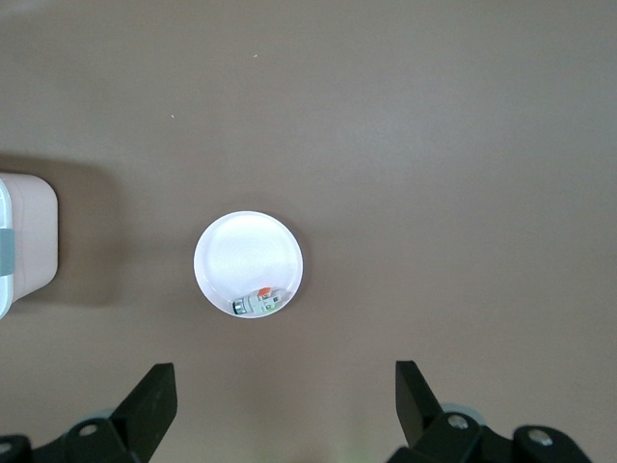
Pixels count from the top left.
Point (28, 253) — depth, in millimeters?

I'd estimate 555 mm.

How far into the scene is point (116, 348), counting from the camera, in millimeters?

Around 677 mm.

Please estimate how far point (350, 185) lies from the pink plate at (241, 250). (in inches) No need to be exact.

Around 8 in.

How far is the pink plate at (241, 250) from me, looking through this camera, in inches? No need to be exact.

25 in from the camera.

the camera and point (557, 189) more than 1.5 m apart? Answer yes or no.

No

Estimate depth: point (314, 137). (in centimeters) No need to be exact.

61 cm or so.

